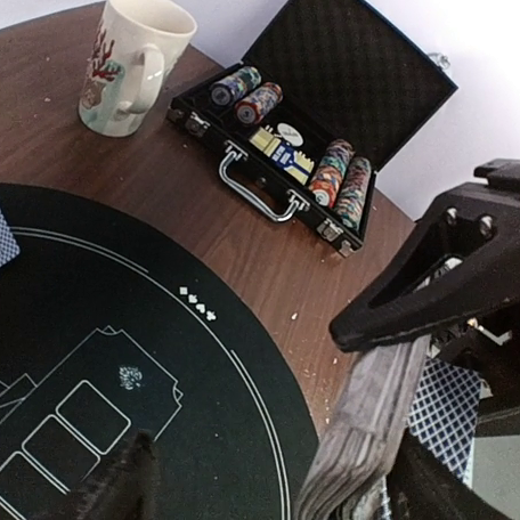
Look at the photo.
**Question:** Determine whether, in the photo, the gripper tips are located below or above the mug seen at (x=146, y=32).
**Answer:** below

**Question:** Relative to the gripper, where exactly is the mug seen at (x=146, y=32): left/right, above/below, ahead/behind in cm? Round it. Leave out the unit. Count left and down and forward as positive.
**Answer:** (11, -14, 27)

